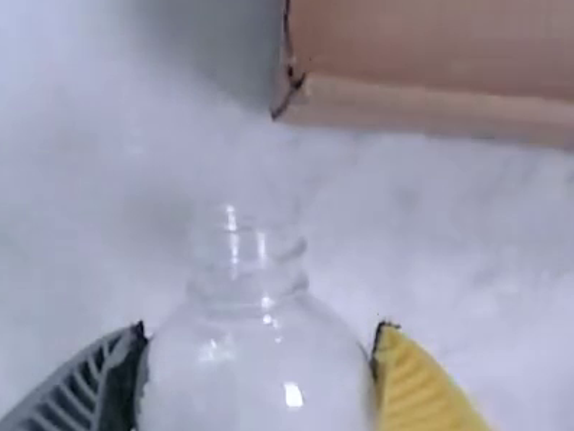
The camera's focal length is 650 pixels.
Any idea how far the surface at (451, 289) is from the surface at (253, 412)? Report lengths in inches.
Roughly 2.9 in
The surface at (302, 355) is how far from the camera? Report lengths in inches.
Roughly 4.5 in
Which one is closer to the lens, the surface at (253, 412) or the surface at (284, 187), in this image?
The surface at (253, 412)
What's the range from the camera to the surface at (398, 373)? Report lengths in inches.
Roughly 4.5 in
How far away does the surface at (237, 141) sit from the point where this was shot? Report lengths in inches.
Roughly 6.3 in
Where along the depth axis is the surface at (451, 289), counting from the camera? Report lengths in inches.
Roughly 6.5 in
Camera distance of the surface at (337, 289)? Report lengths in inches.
Roughly 6.4 in
